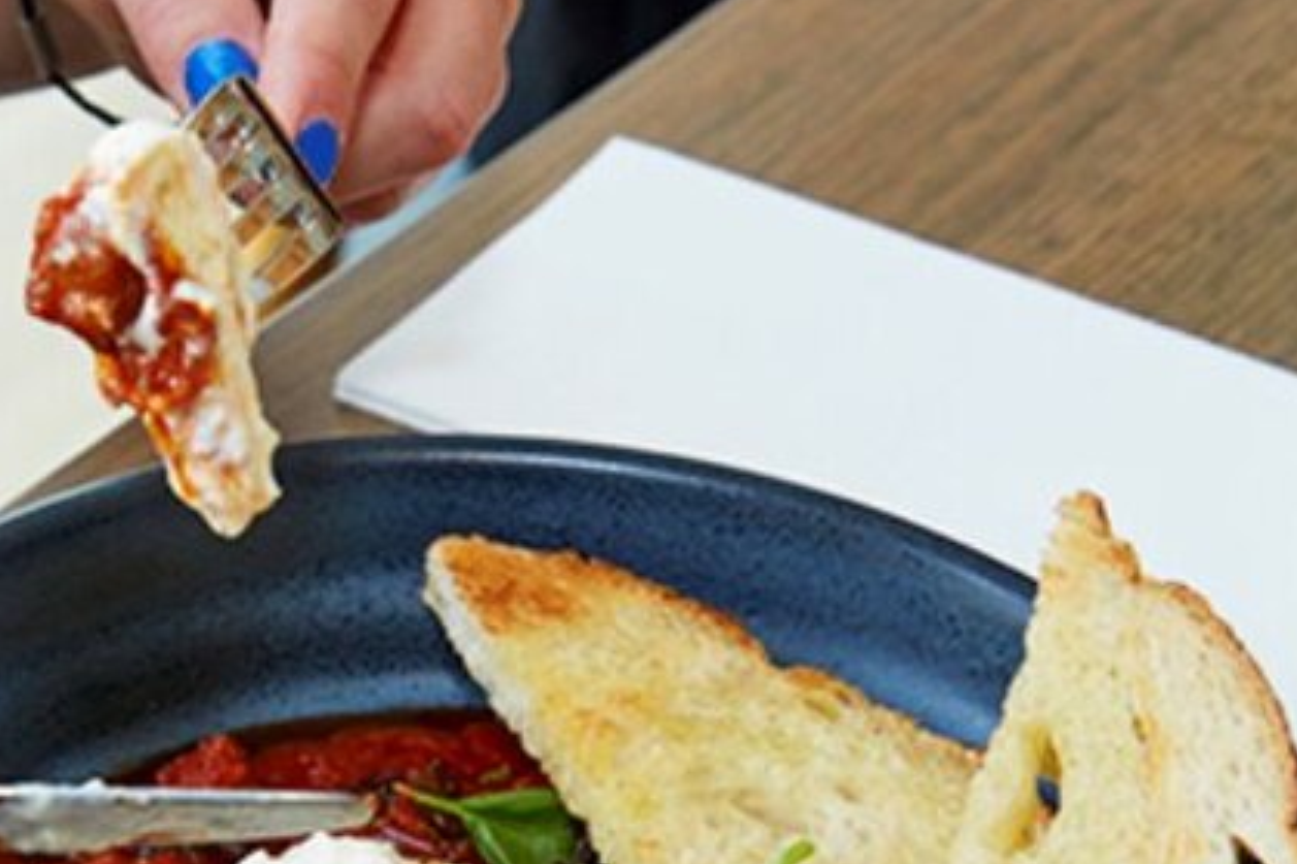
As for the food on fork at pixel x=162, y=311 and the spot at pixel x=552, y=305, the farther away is the spot at pixel x=552, y=305.
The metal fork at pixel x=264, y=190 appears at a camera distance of 23.2 inches.
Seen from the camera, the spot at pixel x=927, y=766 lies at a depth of 23.5 inches.
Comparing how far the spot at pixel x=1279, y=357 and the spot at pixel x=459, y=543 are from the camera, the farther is the spot at pixel x=1279, y=357.
